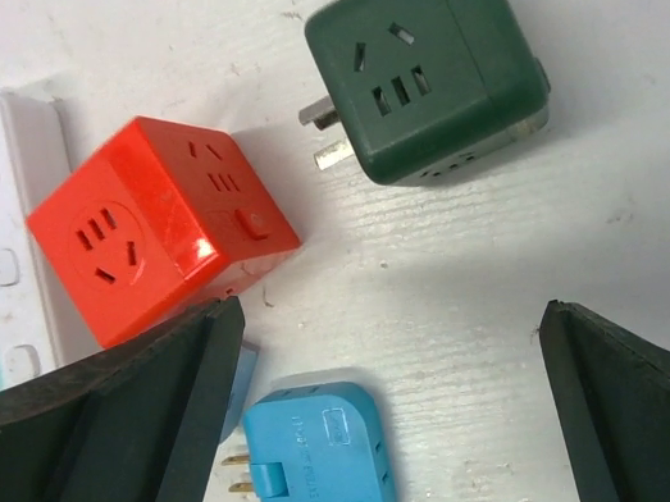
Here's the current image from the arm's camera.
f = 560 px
Can you measure pixel x=228, y=4 to pixel x=181, y=209, in cm? Use a full sentence. The estimated distance from pixel x=181, y=209 to pixel x=228, y=4 is 10.4 cm.
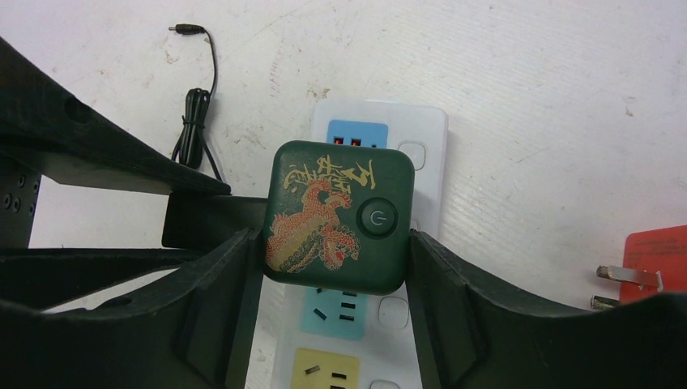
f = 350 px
Can you measure pixel x=28, y=104 to pixel x=306, y=278, in cm? Use a full sentence. The estimated distance from pixel x=306, y=278 to pixel x=28, y=104 is 9.9 cm.
